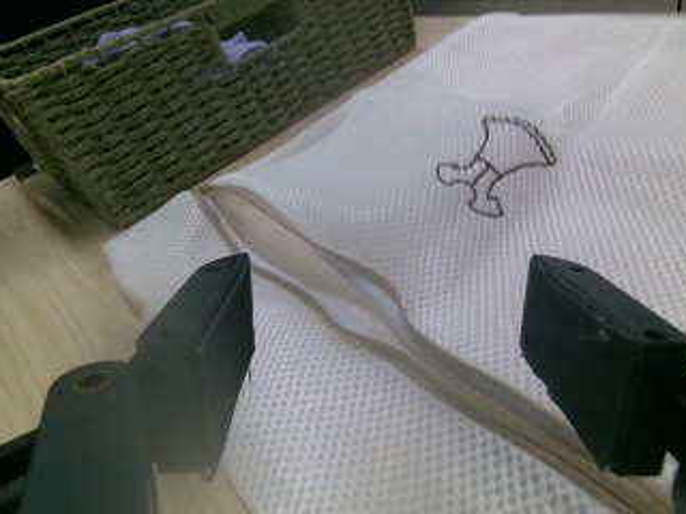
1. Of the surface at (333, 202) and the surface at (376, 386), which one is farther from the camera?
The surface at (333, 202)
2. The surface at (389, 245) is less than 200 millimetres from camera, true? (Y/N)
N
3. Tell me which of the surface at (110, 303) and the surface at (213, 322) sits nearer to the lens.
The surface at (213, 322)
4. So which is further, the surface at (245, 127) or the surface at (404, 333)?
The surface at (245, 127)
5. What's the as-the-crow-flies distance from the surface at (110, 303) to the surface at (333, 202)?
158 millimetres
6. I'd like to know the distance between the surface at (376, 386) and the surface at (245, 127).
291 millimetres
